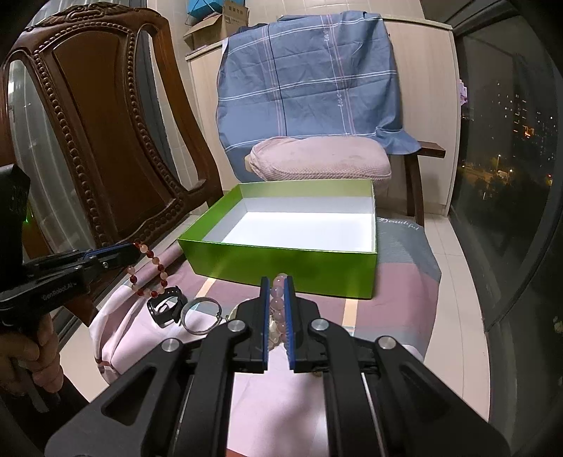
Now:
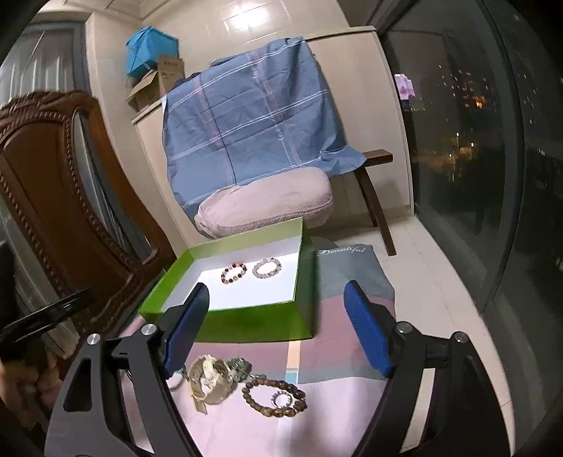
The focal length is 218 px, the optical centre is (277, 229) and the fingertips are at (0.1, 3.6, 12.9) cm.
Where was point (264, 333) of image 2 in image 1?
[317, 284]
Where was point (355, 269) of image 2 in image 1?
[411, 244]
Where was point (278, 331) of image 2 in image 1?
[334, 285]
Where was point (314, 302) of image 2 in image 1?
[376, 263]
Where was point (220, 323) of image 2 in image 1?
[268, 263]
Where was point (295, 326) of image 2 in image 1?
[352, 284]
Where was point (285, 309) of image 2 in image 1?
[351, 262]
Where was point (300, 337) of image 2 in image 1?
[357, 296]
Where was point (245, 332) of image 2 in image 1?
[297, 279]
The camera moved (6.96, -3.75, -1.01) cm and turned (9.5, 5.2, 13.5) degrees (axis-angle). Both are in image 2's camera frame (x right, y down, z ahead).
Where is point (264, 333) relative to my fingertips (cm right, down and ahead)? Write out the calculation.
Match in image 1: (317, 284)
Lens distortion: too large to triangulate
Depth by eye ≈ 25.1 cm
Right of the camera ≈ -1.7 cm
Down from the camera ≈ 13.1 cm
From the fingertips = (right, down, depth) − fingertips = (-1.7, 13.1, 25.1) − (0.1, 3.6, 12.9) = (-1.8, 9.5, 12.2) cm
Between the fingers? no
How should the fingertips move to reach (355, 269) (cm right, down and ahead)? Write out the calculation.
Match in image 1: (411, 244)
Lens distortion: too large to triangulate
Depth by eye ≈ 32.6 cm
Right of the camera ≈ 12.4 cm
Down from the camera ≈ 6.5 cm
From the fingertips = (right, down, depth) − fingertips = (12.4, 6.5, 32.6) − (0.1, 3.6, 12.9) = (12.3, 2.9, 19.7) cm
Between the fingers? no
